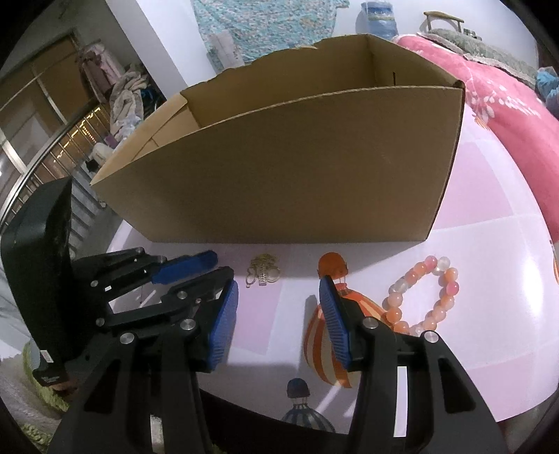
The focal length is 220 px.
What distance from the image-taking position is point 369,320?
73 millimetres

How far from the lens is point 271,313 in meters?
0.144

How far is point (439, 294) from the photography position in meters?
0.104

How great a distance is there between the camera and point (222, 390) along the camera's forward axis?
0.396 ft

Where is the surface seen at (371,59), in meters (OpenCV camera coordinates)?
(0.116, -0.210, 0.181)

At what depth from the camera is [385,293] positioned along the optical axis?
0.402 ft

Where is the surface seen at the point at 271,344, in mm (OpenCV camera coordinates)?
(-3, 76, 131)

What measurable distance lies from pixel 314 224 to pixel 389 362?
9.9 centimetres

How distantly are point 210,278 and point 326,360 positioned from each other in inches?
3.91

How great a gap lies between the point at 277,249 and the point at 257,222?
34 mm

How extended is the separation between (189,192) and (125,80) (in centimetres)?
221.7

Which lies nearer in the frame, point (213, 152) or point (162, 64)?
point (213, 152)

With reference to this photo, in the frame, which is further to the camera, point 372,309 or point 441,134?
point 372,309

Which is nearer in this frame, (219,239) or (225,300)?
(225,300)

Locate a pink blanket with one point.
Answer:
(499, 104)

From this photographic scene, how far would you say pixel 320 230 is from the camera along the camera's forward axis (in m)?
0.145

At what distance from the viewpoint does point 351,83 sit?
0.719ft

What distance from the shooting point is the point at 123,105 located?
51.40 inches
